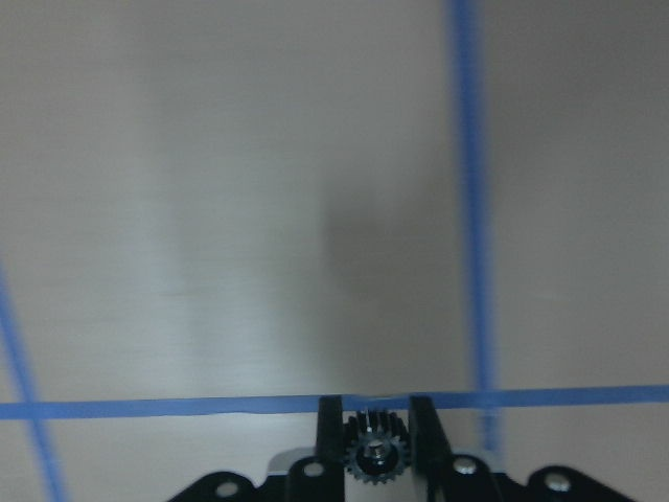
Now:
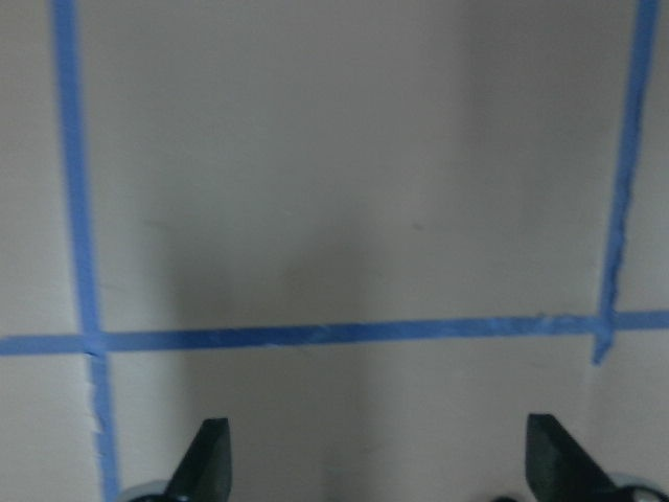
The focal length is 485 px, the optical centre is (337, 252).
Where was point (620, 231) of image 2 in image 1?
out of view
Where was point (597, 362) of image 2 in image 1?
out of view
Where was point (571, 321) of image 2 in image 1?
out of view
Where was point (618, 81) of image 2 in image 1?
out of view
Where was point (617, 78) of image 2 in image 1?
out of view
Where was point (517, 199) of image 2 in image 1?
out of view
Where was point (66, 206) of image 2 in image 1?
[471, 277]
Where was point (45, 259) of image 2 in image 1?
[445, 323]
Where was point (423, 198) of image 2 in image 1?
out of view
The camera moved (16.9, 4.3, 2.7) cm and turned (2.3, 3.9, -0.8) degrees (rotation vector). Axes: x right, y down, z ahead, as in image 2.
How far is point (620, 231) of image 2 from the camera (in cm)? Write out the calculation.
Same point in image 1: out of view, so can't triangulate
Estimated depth: about 22.7 cm
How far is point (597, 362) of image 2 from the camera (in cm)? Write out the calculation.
Same point in image 1: out of view, so can't triangulate
Estimated depth: about 24.0 cm
